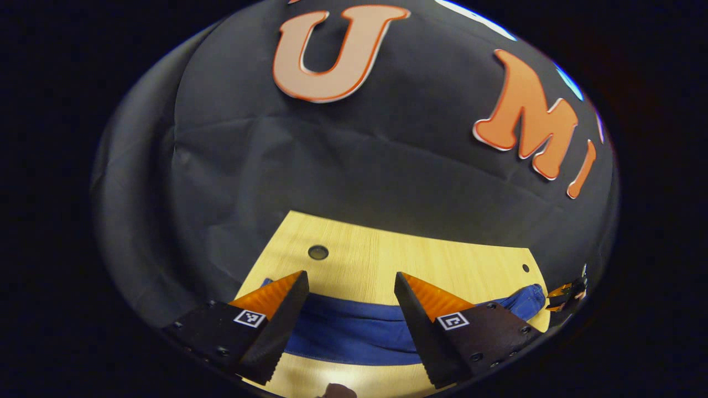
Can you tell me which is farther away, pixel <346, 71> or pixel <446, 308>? Pixel <346, 71>
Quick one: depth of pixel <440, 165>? ~362 millimetres
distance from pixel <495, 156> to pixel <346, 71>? ~386 millimetres
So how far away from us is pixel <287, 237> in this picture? ~493 millimetres
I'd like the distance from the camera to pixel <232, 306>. ~70 millimetres
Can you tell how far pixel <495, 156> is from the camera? ~305 millimetres
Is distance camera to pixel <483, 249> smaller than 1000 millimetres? Yes
